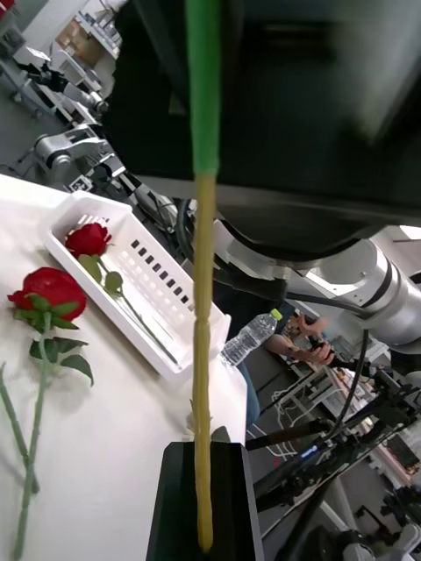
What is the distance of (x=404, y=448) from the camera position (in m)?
2.56

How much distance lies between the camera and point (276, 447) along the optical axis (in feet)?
9.66

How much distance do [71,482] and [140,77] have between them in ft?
1.15

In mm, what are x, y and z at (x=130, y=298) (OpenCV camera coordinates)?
(-164, 37, 721)

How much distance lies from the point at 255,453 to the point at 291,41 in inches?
112.43

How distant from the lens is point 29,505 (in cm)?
27.7

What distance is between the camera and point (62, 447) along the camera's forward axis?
1.119ft

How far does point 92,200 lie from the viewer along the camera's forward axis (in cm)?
63.2

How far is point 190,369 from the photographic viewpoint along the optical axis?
57.3cm

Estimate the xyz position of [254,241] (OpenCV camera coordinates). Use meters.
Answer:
(0.022, -0.019, 0.162)

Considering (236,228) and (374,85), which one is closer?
(374,85)

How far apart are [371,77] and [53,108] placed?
577.4 centimetres

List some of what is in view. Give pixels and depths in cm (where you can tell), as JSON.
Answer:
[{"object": "green-and-yellow stem", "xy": [204, 290]}, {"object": "white slotted box", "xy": [167, 294], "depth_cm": 81.7}]

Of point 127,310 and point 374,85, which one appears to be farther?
point 127,310

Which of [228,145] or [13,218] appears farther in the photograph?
[13,218]

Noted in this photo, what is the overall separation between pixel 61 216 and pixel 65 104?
5206 mm

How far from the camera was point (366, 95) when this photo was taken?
7.9 centimetres

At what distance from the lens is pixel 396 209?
0.288 feet
